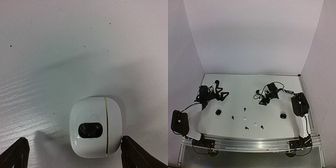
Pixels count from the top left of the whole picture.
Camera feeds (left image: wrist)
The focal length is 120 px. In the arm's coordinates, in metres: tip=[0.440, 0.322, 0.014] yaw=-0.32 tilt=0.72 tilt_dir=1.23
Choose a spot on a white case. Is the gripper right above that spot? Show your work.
White case: pixel (96, 131)
Going straight down, the gripper lands at: (74, 145)
Gap right in the image ≈ 0.016 m
Gap up in the image ≈ 0.014 m
Image right, in the arm's axes = (cos(yaw), sin(yaw)) = (cos(-0.32), sin(-0.32)) = (0.949, -0.315)
Image up, in the arm's axes = (-sin(yaw), cos(yaw)) = (0.315, 0.949)
Move = gap right × image right + gap up × image up = 0.016 × (0.949, -0.315) + 0.014 × (0.315, 0.949) = (0.020, 0.008) m
Goal = tip + move = (0.440, 0.322) + (0.020, 0.008) = (0.460, 0.330) m
Distance to move = √(0.020² + 0.008²) = 0.022 m
Lined up (within 0.02 m)? 0.022 ≥ 0.02, so no
